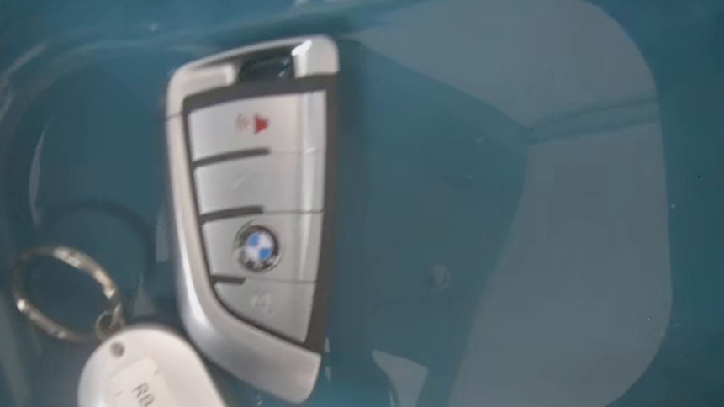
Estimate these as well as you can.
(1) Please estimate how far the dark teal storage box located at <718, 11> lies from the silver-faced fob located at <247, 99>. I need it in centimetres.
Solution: around 12.9 centimetres
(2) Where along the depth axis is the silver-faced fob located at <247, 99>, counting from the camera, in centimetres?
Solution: around 12.7 centimetres
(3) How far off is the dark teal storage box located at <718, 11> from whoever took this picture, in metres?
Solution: around 0.150 metres
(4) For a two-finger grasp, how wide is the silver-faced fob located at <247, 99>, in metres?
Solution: around 0.036 metres
